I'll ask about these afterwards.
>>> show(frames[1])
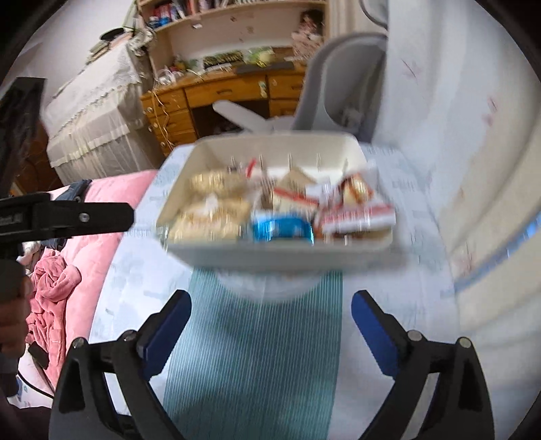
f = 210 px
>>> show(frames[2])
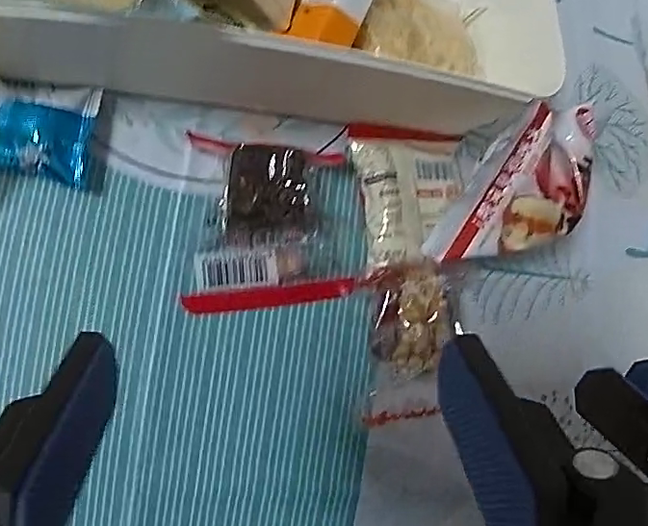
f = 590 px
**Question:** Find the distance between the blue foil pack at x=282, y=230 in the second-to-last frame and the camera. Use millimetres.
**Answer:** 251 mm

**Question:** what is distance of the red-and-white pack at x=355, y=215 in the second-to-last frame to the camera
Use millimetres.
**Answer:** 233 mm

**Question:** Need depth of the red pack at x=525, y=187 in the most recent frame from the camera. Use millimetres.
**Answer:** 279 mm

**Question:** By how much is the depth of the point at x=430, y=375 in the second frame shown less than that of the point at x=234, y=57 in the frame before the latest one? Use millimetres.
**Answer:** 674 mm

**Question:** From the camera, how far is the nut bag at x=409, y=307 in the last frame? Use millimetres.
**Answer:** 286 mm

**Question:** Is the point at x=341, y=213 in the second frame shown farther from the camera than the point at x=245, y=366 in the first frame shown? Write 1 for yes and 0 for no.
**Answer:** 1

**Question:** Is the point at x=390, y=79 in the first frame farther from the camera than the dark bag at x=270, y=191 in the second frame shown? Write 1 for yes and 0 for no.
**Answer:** 1

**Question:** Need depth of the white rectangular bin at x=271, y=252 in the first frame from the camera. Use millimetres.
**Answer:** 246 mm

